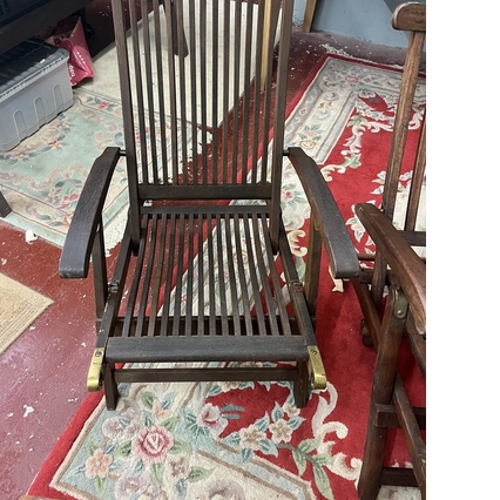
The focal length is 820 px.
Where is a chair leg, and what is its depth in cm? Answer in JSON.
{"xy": [382, 394], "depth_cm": 167.2}
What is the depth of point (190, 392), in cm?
199.3
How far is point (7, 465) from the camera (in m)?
1.85
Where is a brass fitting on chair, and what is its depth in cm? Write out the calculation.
Location: (95, 371)
Edge pixels: (93, 391), (99, 348)
Span in the image = sqrt((99 - 93)^2 + (391 - 348)^2) = 43 px
Actual span ≈ 8.8 cm
Depth = focal length * actual span / span in the image = 820 * 8.8 / 43 = 167.8 cm
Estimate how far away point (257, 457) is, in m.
1.86
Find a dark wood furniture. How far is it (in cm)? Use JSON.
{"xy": [399, 288], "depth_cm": 154.3}
